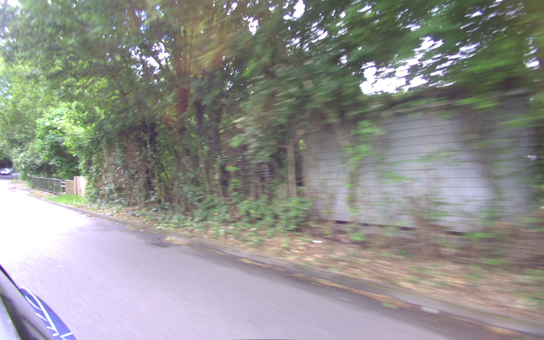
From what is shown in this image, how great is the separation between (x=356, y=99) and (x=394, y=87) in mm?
668

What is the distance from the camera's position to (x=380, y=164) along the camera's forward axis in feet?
13.2

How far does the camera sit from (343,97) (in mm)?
4252

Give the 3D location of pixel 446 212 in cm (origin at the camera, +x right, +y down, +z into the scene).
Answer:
(223, 52, 352)

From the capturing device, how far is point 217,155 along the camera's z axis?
6.82m

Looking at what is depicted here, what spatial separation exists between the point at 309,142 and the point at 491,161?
2424 mm

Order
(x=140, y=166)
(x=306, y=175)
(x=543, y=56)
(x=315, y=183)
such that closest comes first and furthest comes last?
(x=543, y=56) < (x=315, y=183) < (x=306, y=175) < (x=140, y=166)

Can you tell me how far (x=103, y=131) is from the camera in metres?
10.7

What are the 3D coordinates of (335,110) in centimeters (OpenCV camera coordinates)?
(115, -96, 481)

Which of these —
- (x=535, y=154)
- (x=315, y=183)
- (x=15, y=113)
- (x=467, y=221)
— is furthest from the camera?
(x=15, y=113)

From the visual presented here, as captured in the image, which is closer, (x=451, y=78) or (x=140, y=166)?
(x=451, y=78)

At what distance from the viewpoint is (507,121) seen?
376 cm

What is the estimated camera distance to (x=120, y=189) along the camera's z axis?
34.8 feet

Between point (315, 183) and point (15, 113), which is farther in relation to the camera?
point (15, 113)

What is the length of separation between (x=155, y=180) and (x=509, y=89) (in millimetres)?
9596

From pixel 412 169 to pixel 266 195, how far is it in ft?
9.51

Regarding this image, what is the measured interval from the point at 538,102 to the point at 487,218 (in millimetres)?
1627

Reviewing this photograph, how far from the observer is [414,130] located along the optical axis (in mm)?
4618

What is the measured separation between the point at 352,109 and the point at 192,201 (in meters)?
5.39

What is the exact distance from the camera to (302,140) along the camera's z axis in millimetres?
5059

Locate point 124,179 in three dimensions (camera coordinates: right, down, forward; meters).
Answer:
(-4.95, 0.35, 9.78)

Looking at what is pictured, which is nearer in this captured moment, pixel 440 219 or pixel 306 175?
pixel 440 219

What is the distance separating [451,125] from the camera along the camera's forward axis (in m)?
3.82
